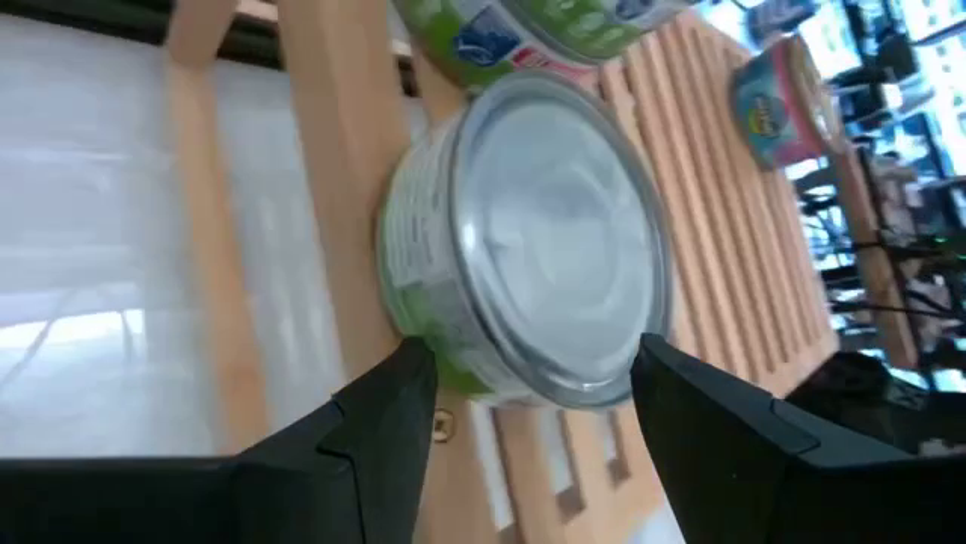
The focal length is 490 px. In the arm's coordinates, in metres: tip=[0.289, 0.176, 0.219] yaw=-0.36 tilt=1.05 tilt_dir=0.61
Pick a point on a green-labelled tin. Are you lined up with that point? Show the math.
Green-labelled tin: at (524, 251)
Where the gripper would land if lowered straight down: (532, 362)
Error right in the picture: about -0.007 m
Error up in the picture: about 0.023 m
Picture right, in the arm's axes = (cos(yaw), sin(yaw)) = (cos(-0.36), sin(-0.36)) = (0.936, -0.352)
Picture up, in the arm's axes = (-sin(yaw), cos(yaw)) = (0.352, 0.936)
Move = error right * picture right + error up * picture up = -0.007 * (0.936, -0.352) + 0.023 * (0.352, 0.936) = (0.002, 0.024) m
Goal = tip + move = (0.289, 0.176) + (0.002, 0.024) = (0.291, 0.200) m
Length of the move = sqrt(0.002^2 + 0.024^2) = 0.024 m
Lined up (within 0.02 m)? 0.024 >= 0.02, so no
